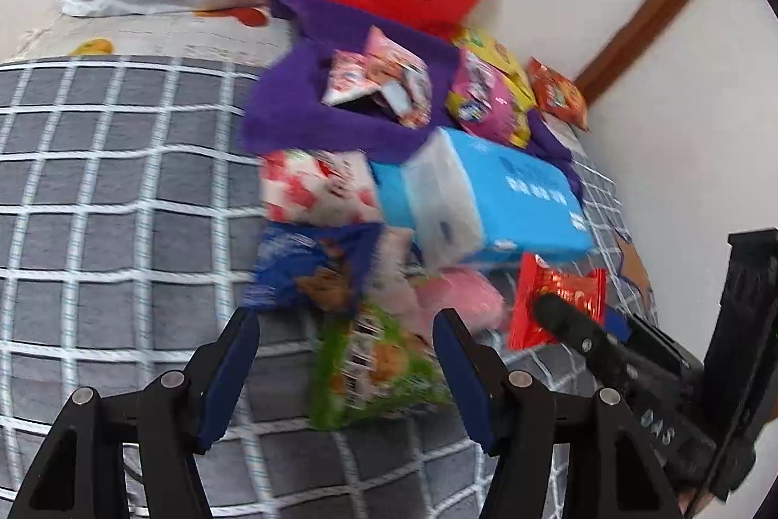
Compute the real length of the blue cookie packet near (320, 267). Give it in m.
Best guess, 0.056 m.
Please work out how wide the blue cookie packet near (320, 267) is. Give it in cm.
I'd put it at 3.9 cm.
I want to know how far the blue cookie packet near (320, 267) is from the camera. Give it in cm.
The camera is 15.9 cm from the blue cookie packet near (320, 267).
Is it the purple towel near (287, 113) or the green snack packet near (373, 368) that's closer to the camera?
The green snack packet is closer.
